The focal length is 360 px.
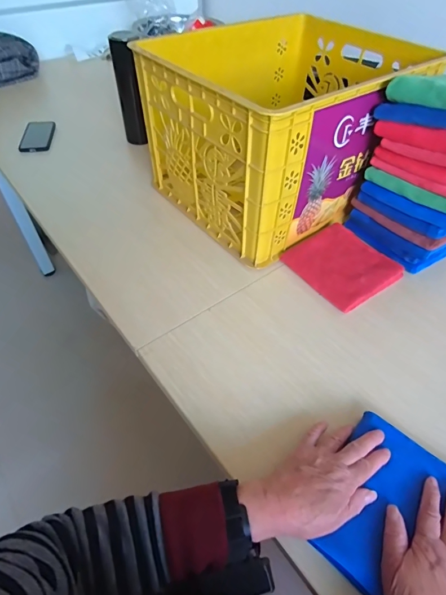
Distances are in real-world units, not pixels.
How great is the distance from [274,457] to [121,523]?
0.190 meters

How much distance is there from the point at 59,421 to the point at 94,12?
2.097m

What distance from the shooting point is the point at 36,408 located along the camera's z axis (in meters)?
2.168

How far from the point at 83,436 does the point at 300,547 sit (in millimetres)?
2139

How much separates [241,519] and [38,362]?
2118mm

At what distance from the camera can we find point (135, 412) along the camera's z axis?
7.397ft

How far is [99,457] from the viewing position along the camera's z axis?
7.227ft

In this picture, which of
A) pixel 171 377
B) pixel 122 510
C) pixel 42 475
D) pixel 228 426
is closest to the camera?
pixel 122 510

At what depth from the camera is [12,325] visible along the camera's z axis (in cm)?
203.3

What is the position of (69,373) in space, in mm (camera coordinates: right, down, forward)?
(-921, 456, 2188)

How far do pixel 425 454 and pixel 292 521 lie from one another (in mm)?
197

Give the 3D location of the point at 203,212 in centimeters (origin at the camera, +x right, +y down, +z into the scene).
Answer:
(-4.0, -17.4, 74.1)

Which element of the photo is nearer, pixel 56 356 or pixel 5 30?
pixel 5 30

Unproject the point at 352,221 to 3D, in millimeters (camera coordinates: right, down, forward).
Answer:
(276, -160, 760)

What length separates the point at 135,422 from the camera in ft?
7.338

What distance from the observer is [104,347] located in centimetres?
220.9

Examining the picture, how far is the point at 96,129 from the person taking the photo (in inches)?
73.04

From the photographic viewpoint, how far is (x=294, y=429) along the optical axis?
46.7 centimetres

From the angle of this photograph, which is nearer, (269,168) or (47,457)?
(269,168)

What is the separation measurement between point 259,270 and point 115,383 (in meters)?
1.828

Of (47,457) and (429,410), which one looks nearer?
(429,410)

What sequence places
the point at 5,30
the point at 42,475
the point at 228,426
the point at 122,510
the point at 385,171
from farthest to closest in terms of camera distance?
the point at 42,475, the point at 5,30, the point at 385,171, the point at 228,426, the point at 122,510

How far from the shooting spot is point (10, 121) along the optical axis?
1.458 m
